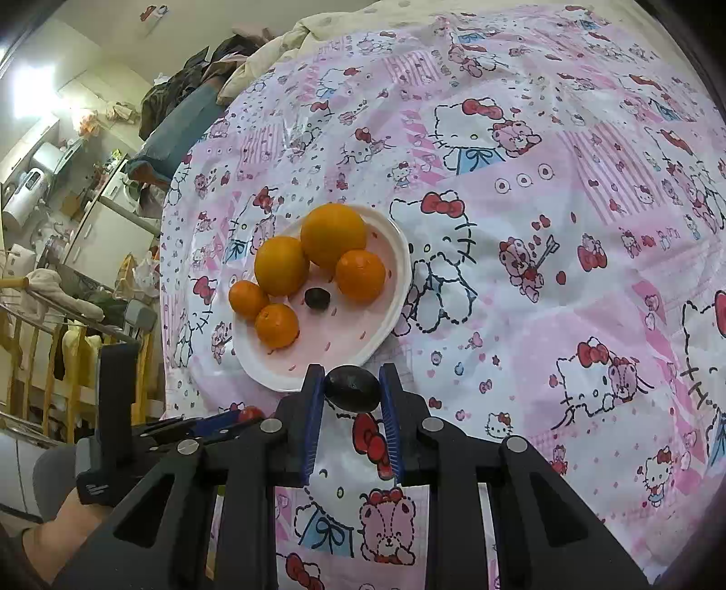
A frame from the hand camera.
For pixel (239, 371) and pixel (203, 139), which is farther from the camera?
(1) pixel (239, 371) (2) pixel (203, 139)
2

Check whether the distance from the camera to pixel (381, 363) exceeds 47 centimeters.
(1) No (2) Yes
1

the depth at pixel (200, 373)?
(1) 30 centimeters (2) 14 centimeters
1

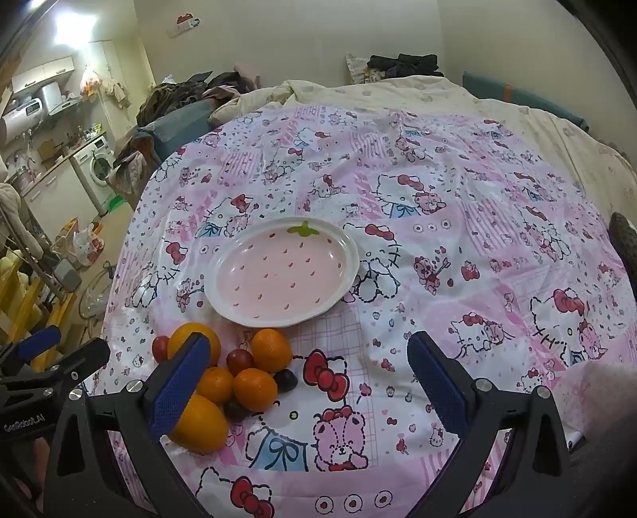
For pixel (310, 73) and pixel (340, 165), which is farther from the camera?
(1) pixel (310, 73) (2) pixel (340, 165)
1

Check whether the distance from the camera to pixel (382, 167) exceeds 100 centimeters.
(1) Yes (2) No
2

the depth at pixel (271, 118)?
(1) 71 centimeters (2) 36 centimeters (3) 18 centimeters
1

